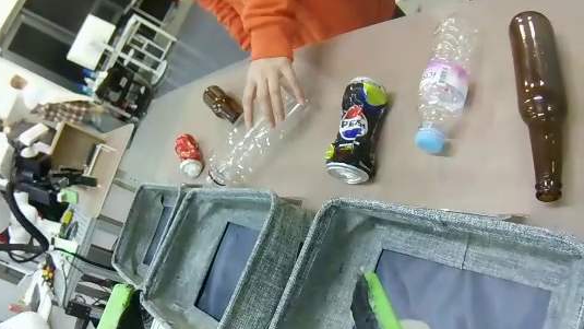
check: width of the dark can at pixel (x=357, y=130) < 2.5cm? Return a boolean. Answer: False
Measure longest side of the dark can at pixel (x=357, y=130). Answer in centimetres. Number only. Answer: 13.7
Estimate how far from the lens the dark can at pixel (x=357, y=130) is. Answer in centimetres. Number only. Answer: 46.6
